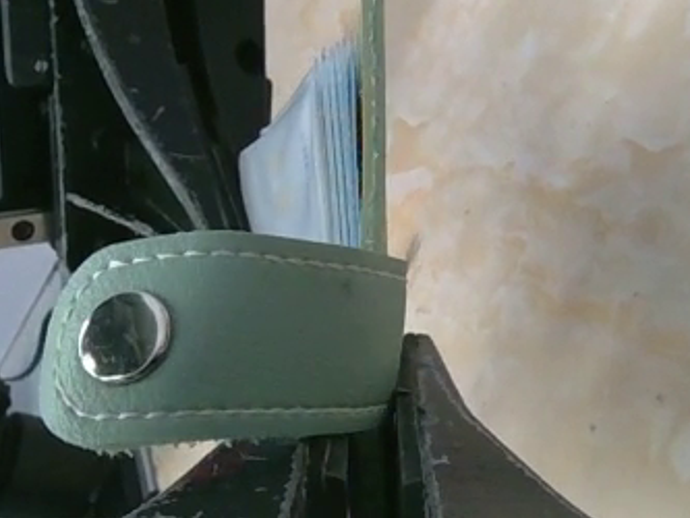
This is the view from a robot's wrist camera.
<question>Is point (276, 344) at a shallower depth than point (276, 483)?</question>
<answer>no</answer>
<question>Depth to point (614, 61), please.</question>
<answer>13 in</answer>
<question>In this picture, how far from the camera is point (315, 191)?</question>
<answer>6 in</answer>
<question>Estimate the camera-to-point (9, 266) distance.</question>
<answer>32 in</answer>
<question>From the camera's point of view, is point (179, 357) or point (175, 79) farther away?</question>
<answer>point (175, 79)</answer>
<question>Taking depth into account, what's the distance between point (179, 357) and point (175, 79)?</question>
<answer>5 in</answer>
